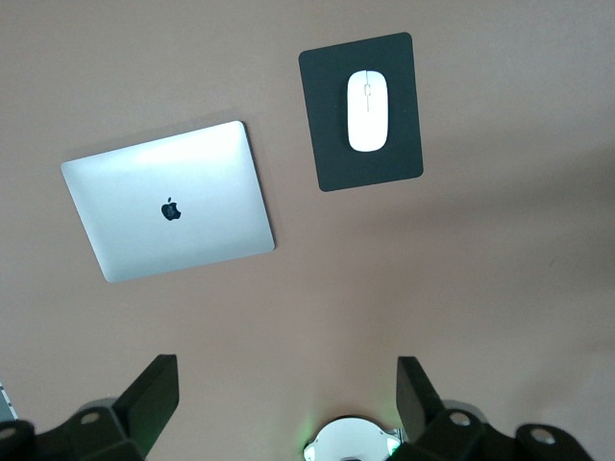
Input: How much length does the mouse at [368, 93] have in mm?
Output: At full length, the mouse at [368, 93] measures close to 113 mm.
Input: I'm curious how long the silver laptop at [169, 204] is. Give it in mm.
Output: Tip to tip, the silver laptop at [169, 204] measures about 305 mm.
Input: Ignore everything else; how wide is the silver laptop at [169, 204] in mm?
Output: The silver laptop at [169, 204] is approximately 212 mm in width.
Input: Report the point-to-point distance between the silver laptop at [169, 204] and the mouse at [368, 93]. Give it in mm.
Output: The silver laptop at [169, 204] and the mouse at [368, 93] are 353 mm apart.
